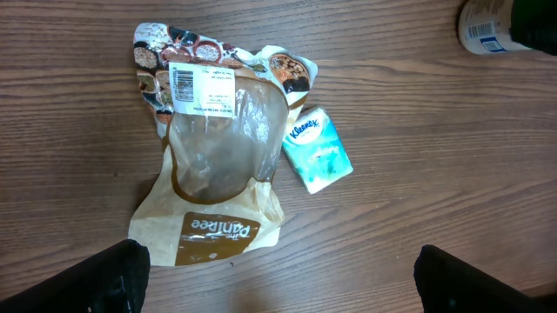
In this image, is the bag located at (213,165) less than 40 centimeters from the tips of the fingers?
yes
